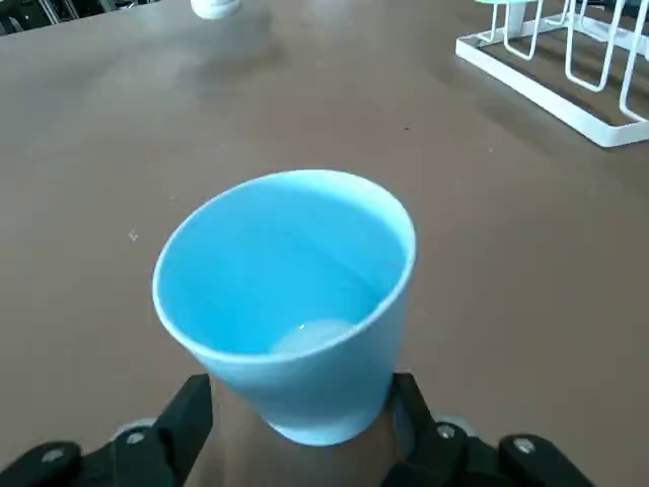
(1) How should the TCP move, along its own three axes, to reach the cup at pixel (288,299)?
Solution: 0.3 inches left, 1.2 inches up and 0.5 inches forward to reach the cup at pixel (288,299).
